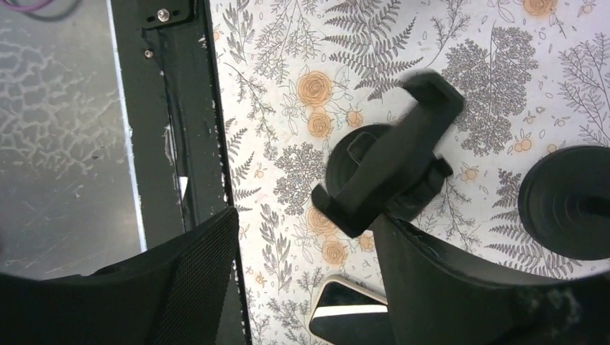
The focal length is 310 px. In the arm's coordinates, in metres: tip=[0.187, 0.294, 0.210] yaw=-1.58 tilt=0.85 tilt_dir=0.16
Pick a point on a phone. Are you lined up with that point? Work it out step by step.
Phone: pixel (350, 316)
Going straight down, the gripper lands at: (341, 186)
Gap right in the image: about 0.009 m
Gap up in the image: about -0.146 m
Image right, in the arm's axes = (cos(yaw), sin(yaw)) = (cos(-1.58), sin(-1.58)) = (-0.009, -1.000)
Image up, in the arm's axes = (-sin(yaw), cos(yaw)) = (1.000, -0.009)
Move = gap right * image right + gap up * image up = 0.009 * (-0.009, -1.000) + (-0.146) * (1.000, -0.009) = (-0.146, -0.008) m
New position = tip + move = (0.187, 0.294) + (-0.146, -0.008) = (0.041, 0.286) m
Distance to move = sqrt((-0.146)^2 + (-0.008)^2) = 0.146 m
Lined up (within 0.02 m)? 0.146 >= 0.02, so no
